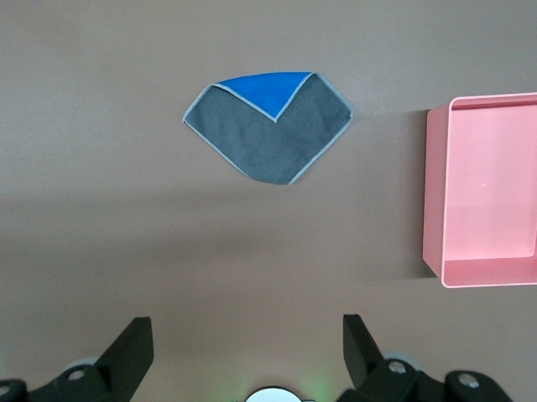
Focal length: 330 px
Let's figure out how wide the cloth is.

21.8 centimeters.

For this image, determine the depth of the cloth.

61.5 centimeters.

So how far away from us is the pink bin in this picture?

63.6 centimeters.

